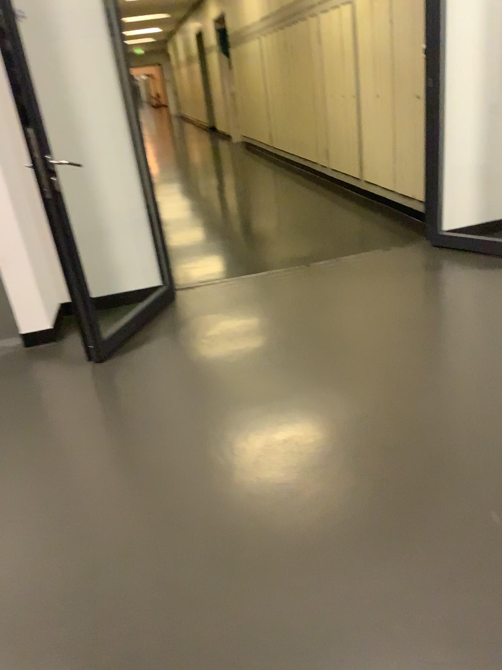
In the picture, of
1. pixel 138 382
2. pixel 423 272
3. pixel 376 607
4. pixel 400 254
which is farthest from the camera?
pixel 400 254

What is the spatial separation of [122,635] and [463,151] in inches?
143

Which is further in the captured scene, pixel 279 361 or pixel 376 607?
pixel 279 361

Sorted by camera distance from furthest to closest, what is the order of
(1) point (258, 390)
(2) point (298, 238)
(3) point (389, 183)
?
(3) point (389, 183), (2) point (298, 238), (1) point (258, 390)

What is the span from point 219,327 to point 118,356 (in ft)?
2.01

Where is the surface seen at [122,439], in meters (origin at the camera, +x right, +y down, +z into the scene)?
(-0.54, 0.47, 2.33)

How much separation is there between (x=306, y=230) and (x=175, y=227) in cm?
126

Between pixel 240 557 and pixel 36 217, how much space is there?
92.2 inches

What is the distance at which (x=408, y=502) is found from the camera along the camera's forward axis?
70.8 inches

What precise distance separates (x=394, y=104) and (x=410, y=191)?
2.26ft

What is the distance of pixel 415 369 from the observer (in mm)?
2590

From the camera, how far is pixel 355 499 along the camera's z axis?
1842mm

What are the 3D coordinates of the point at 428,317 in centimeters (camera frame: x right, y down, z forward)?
(101, -6, 311)

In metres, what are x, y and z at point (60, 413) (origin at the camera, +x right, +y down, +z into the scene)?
(-0.90, 0.40, 2.61)

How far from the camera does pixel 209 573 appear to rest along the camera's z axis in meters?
1.64

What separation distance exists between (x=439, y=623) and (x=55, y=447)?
164cm

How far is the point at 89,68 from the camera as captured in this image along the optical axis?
3.24 metres

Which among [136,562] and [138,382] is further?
[138,382]

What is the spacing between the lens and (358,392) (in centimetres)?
245

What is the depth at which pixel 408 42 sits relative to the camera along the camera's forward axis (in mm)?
4164

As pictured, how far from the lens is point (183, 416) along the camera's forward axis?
2449 mm

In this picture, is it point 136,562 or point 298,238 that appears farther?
point 298,238

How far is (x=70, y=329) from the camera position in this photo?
11.1 feet
